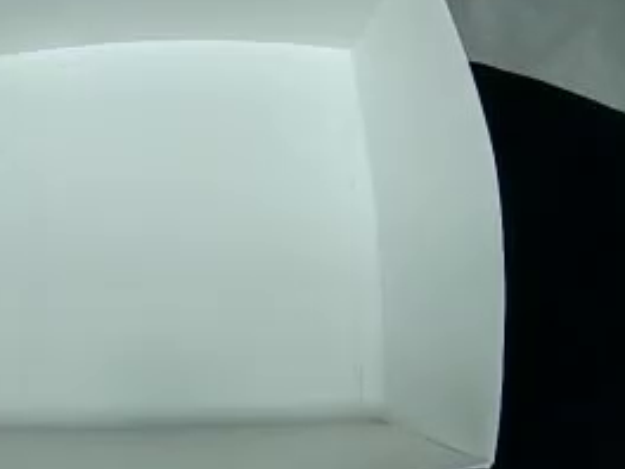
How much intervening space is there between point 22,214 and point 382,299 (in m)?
0.27

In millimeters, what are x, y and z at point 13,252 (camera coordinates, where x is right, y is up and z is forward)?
(-208, -6, 307)

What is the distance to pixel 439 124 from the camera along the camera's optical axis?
29.2cm

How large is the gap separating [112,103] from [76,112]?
0.091ft

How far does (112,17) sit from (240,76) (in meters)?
0.11

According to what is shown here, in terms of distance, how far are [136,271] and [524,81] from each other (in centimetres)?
41.8

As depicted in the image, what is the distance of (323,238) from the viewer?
1.213ft

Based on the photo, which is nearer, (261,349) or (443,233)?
(443,233)

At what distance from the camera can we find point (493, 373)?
9.19 inches

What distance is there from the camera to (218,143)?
364 mm

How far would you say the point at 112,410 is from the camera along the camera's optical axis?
30.4 cm

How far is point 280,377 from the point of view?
34.1cm

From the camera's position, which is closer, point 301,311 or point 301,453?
point 301,453

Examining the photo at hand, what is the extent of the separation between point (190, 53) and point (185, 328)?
215mm

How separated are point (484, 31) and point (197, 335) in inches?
16.06

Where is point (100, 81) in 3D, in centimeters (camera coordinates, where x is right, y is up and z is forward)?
(-15.4, 12.4, 35.0)

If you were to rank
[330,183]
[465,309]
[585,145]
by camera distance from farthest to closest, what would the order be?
1. [585,145]
2. [330,183]
3. [465,309]

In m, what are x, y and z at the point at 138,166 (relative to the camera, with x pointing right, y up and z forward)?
(-0.122, 0.051, 0.344)

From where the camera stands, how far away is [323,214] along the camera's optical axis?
37.4 centimetres

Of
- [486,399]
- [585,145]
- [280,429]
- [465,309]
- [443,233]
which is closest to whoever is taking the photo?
[486,399]

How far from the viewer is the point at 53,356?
0.986 ft

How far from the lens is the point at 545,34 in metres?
0.50

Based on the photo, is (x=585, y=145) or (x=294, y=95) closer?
(x=294, y=95)
